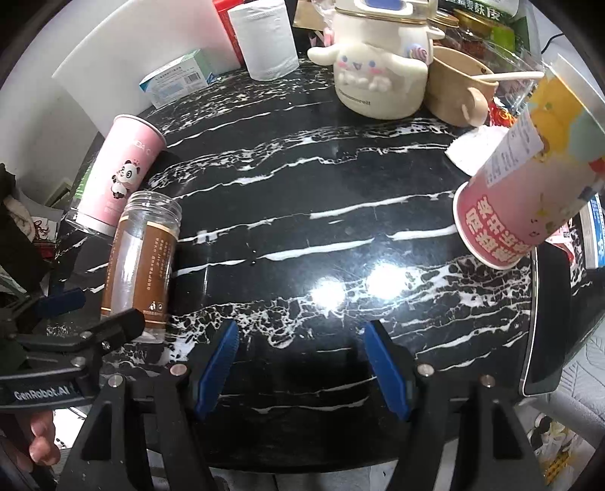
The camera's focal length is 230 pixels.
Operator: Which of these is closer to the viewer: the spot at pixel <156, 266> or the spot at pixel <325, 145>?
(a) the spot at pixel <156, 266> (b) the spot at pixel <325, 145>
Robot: a
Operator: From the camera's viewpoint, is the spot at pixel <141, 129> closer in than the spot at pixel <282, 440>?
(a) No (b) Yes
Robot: a
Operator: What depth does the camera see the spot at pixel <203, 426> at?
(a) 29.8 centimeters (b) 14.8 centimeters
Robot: b
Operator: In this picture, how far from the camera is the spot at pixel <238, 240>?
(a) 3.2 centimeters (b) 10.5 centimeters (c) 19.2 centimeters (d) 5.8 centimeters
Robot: c
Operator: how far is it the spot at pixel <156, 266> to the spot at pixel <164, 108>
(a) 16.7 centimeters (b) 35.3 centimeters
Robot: b
